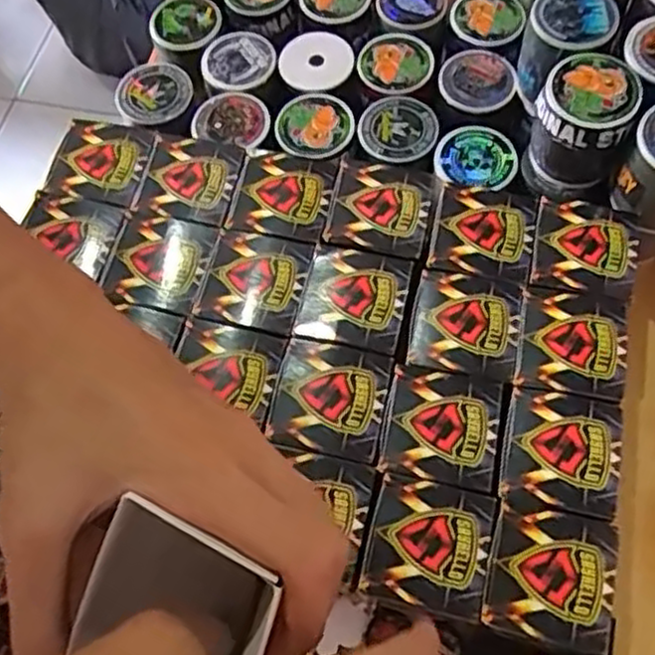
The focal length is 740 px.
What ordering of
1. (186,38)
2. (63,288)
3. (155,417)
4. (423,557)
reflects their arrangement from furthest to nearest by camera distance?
(186,38), (423,557), (63,288), (155,417)

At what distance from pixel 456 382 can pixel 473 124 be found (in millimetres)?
192

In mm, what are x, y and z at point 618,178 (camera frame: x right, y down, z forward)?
(176, -90, 435)

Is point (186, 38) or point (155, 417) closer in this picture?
point (155, 417)

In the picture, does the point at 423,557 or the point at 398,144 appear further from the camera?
the point at 398,144

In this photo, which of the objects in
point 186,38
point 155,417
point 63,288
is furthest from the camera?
point 186,38

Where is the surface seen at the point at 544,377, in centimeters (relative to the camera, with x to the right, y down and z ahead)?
(11.9, 2.7, 40.3)

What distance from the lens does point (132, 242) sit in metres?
0.460

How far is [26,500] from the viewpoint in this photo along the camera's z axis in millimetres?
252

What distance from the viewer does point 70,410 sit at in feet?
0.849

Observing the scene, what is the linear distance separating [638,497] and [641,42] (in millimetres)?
280

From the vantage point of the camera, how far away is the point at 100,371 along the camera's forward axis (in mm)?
262

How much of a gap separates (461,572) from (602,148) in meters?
0.253

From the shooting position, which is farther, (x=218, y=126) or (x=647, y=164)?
(x=218, y=126)

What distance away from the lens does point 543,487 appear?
1.247ft

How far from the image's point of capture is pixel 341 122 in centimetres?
50.5

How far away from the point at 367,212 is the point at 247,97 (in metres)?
0.140

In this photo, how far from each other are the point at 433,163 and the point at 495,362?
152 mm

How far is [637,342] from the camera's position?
0.497 m

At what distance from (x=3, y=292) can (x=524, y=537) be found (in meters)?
0.267

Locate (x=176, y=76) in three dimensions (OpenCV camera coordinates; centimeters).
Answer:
(-11.1, -18.5, 53.7)

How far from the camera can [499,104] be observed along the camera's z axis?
20.10 inches

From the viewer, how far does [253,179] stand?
469mm
